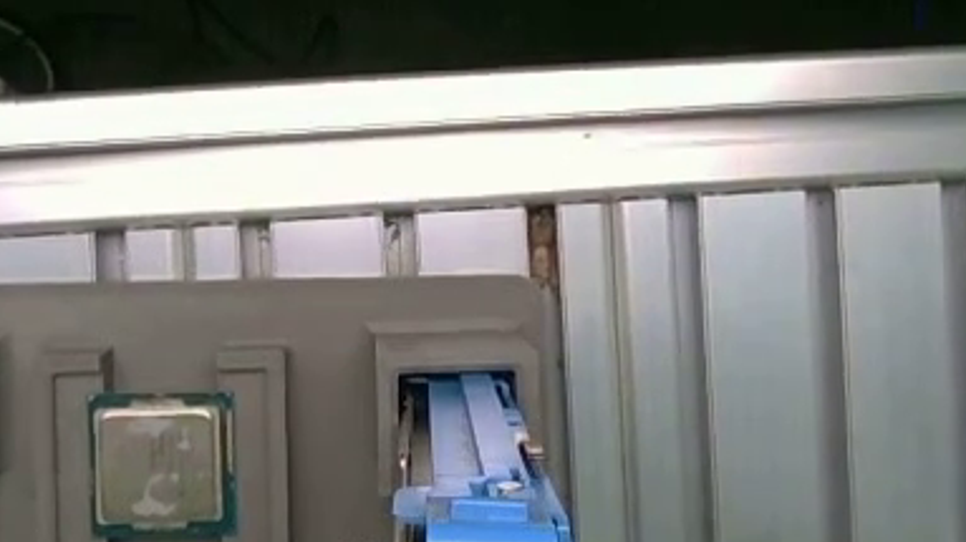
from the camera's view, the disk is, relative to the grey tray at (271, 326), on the right.
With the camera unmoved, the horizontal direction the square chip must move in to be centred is right.
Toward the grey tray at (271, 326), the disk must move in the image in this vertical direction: up.
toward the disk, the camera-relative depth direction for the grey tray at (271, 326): closer
